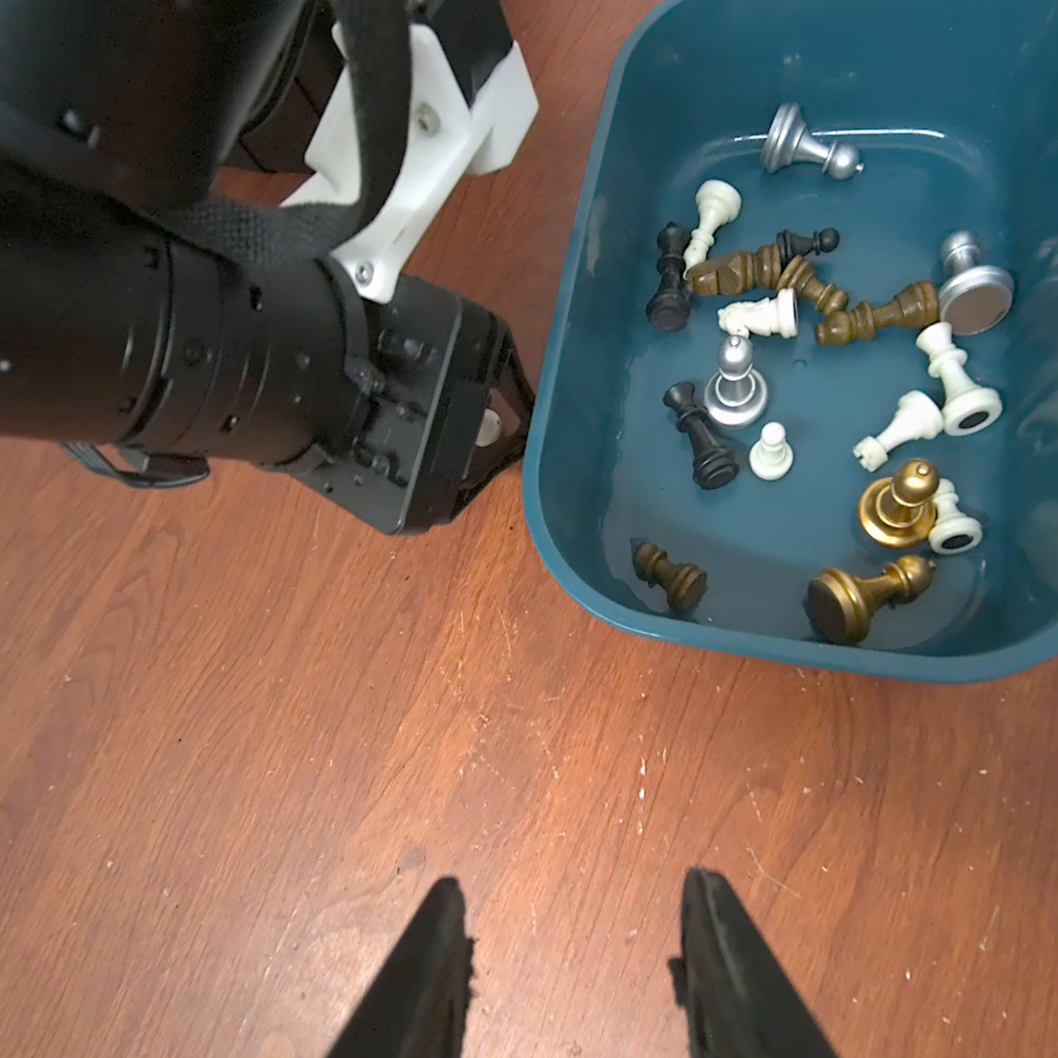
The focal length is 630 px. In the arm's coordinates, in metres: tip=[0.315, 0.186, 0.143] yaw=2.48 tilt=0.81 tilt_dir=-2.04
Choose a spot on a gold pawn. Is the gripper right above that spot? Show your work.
Gold pawn: at (848, 597)
Going straight down, the gripper lands at: (670, 847)
Error right in the image ≈ 0.063 m
Error up in the image ≈ 0.073 m
Image right, in the arm's axes = (cos(yaw), sin(yaw)) = (cos(2.48), sin(2.48)) = (-0.789, 0.614)
Image up, in the arm's axes = (-sin(yaw), cos(yaw)) = (-0.614, -0.789)
Move = error right * image right + error up * image up = 0.063 * (-0.789, 0.614) + 0.073 * (-0.614, -0.789) = (-0.095, -0.019) m
Goal = tip + move = (0.315, 0.186) + (-0.095, -0.019) = (0.220, 0.167) m
Distance to move = sqrt((-0.095)^2 + (-0.019)^2) = 0.097 m
Lined up (within 0.02 m)? 0.097 >= 0.02, so no
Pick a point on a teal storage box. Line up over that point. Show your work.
Teal storage box: at (973, 96)
Going straight down, the gripper lands at: (670, 847)
Error right in the image ≈ 0.132 m
Error up in the image ≈ 0.261 m
Image right, in the arm's axes = (cos(yaw), sin(yaw)) = (cos(2.48), sin(2.48)) = (-0.789, 0.614)
Image up, in the arm's axes = (-sin(yaw), cos(yaw)) = (-0.614, -0.789)
Move = error right * image right + error up * image up = 0.132 * (-0.789, 0.614) + 0.261 * (-0.614, -0.789) = (-0.264, -0.125) m
Goal = tip + move = (0.315, 0.186) + (-0.264, -0.125) = (0.051, 0.061) m
Distance to move = sqrt((-0.264)^2 + (-0.125)^2) = 0.292 m
Lined up before moving (within 0.02 m)? 0.292 >= 0.02, so no
